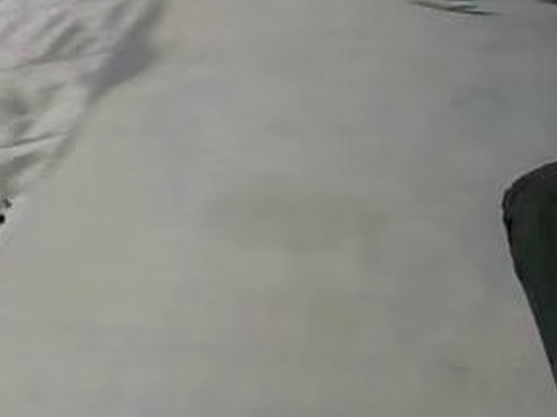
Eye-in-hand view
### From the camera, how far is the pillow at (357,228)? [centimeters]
I'd estimate 23.4 cm.

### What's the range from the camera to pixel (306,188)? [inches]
9.9 in.

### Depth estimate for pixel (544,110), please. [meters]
It's 0.282 m away.

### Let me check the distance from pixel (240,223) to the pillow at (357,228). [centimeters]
3.6 cm or so.

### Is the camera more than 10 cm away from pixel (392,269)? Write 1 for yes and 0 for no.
1

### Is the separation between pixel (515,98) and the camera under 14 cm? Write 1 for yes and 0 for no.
0

